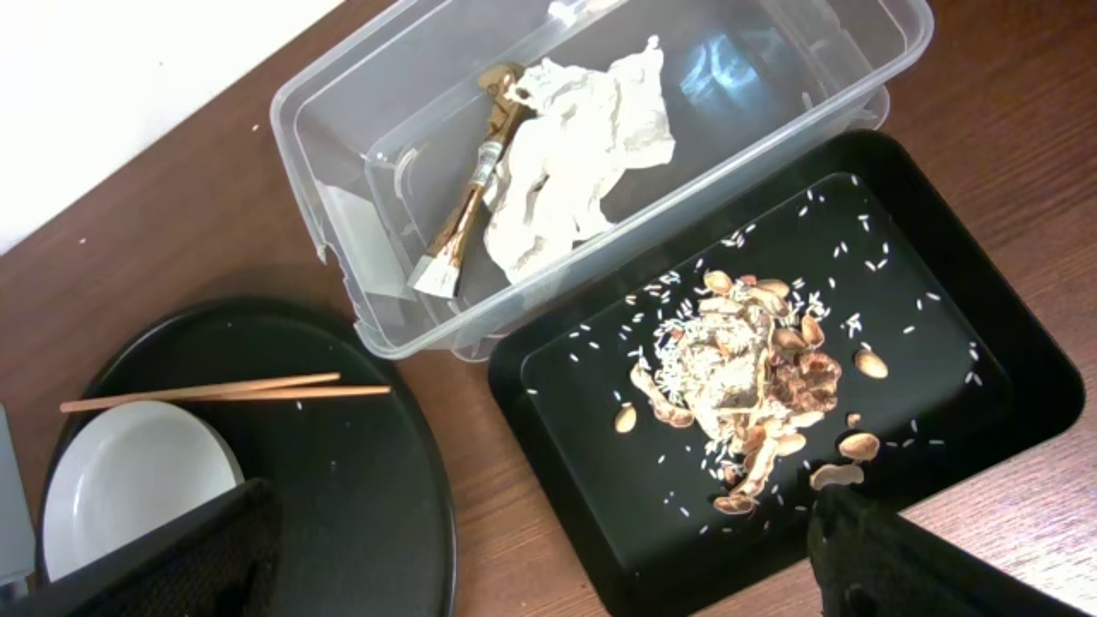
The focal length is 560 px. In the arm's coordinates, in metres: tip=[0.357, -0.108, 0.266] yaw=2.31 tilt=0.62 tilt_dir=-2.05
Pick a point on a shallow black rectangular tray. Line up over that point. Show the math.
Shallow black rectangular tray: at (984, 383)
Where the gripper would land: (648, 426)
Offset right in the picture ≈ 0.189 m
Offset up in the picture ≈ 0.026 m
Picture right, in the arm's axes = (cos(yaw), sin(yaw)) = (cos(2.31), sin(2.31)) = (-0.674, 0.739)
Picture up, in the arm's axes = (-sin(yaw), cos(yaw)) = (-0.739, -0.674)
Move = offset right · picture right + offset up · picture up = 0.189 · (-0.674, 0.739) + 0.026 · (-0.739, -0.674) = (-0.147, 0.122) m
Goal = tip + move = (0.357, -0.108) + (-0.147, 0.122) = (0.210, 0.014) m
Distance to move = √((-0.147)² + 0.122²) = 0.191 m
Lined up to begin with (within 0.02 m)? 0.191 ≥ 0.02, so no
